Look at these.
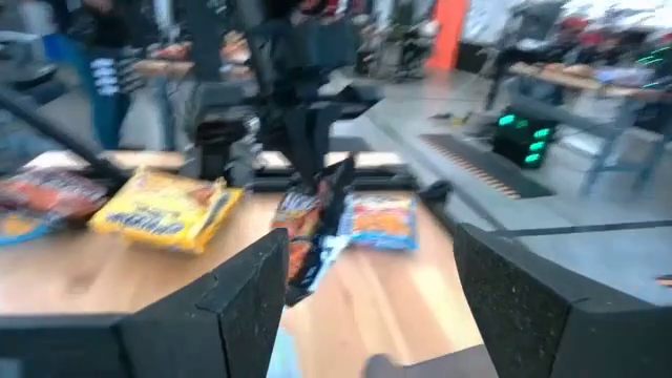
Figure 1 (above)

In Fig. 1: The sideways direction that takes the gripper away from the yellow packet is right.
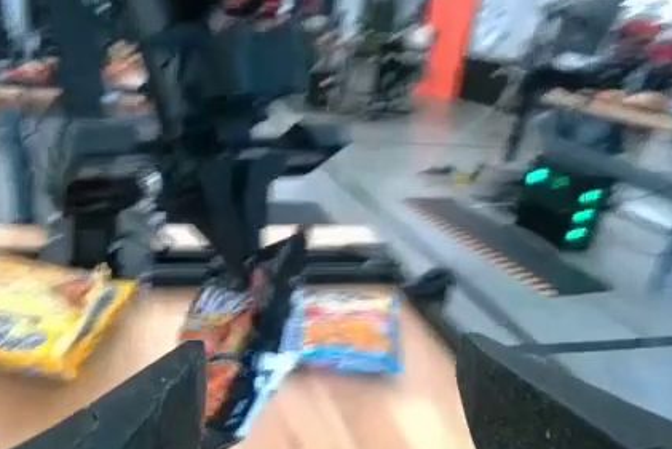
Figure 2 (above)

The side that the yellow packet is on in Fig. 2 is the left.
